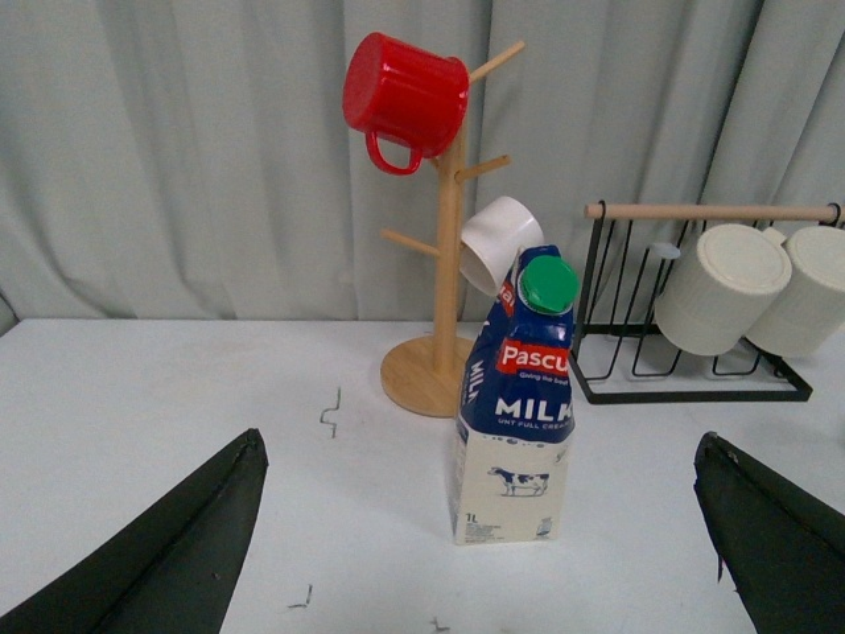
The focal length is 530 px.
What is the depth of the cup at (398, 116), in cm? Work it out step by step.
Physical size ≈ 8.4 cm
Endpoints: (381, 168), (420, 49)
Size in the image = √((420 − 381)² + (168 − 49)²) = 125 px
Depth = focal length × physical size / size in the image = 530 × 8.4 / 125 = 35.6 cm
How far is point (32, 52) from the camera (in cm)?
44.2
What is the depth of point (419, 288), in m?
0.600
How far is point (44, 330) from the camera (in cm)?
60.5
